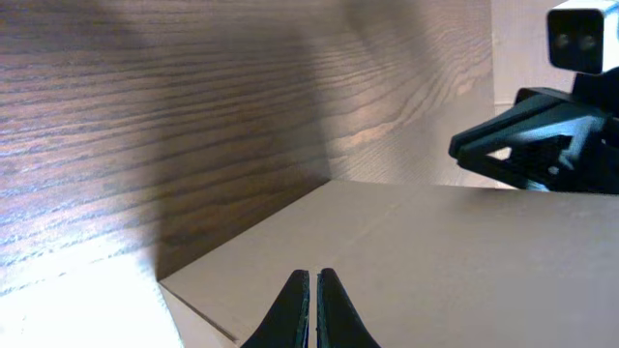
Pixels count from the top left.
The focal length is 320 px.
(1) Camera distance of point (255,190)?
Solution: 26.2 centimeters.
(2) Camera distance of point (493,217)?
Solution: 18.7 centimeters.
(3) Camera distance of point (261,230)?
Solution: 25.1 centimeters.
